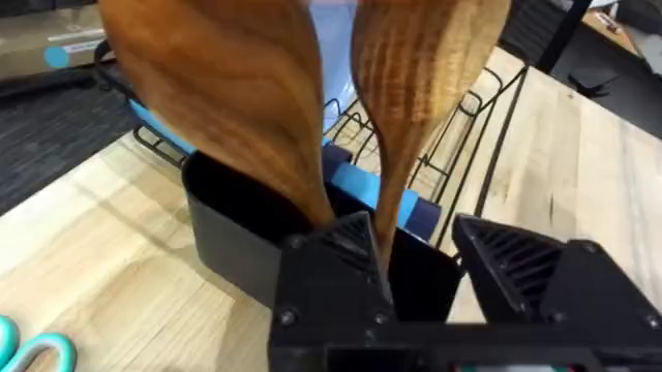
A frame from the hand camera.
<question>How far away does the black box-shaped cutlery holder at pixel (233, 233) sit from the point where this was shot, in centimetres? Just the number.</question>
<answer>19.1</answer>
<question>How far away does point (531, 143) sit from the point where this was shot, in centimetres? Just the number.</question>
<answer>53.7</answer>
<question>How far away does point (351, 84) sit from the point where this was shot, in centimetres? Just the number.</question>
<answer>42.5</answer>
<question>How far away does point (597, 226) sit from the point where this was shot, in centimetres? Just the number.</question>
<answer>46.8</answer>
